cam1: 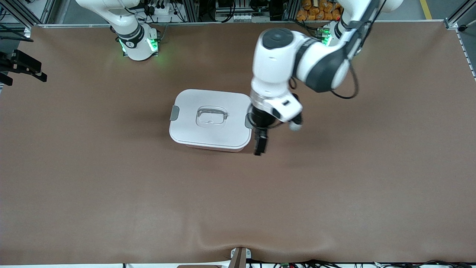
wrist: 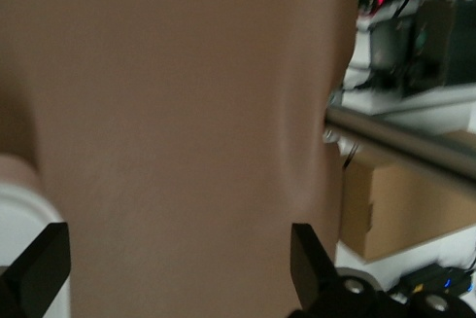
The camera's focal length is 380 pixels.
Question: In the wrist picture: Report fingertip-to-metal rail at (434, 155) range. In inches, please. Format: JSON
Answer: {"estimate_in": 13.5}

